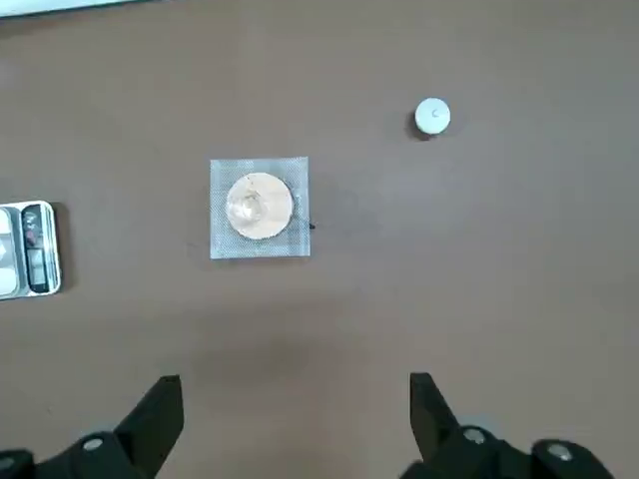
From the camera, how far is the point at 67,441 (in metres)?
0.63

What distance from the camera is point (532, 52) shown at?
606 mm

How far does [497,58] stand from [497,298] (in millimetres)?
381

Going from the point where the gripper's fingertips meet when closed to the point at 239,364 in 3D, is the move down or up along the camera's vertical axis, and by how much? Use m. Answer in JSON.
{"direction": "down", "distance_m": 0.144}

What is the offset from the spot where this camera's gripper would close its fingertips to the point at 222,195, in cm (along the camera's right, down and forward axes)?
(-11.6, -11.3, 33.3)

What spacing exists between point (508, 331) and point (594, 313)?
137mm

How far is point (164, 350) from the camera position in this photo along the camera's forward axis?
2.042ft

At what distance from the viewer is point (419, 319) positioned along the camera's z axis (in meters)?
0.61

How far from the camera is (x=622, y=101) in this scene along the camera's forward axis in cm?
60.2

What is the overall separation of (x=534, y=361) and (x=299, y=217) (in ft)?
1.46

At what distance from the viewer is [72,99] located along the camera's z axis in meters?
0.62

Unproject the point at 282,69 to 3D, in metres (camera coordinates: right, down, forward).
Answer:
(-0.062, -0.276, 0.617)

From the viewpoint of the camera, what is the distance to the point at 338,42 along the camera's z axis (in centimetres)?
61.5

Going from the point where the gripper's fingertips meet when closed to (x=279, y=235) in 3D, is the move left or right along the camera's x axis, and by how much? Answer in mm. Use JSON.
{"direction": "left", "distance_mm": 44}

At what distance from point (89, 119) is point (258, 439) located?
588 millimetres

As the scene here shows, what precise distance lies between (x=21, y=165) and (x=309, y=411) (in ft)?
2.02

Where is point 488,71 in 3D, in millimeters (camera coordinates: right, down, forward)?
(266, -269, 608)

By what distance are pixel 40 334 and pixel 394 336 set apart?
57.7cm

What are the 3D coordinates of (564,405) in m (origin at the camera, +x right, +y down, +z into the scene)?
(0.385, 0.260, 0.605)

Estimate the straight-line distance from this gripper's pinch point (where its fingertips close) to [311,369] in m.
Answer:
0.48

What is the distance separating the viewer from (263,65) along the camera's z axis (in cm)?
61.8

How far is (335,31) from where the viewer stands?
0.61m
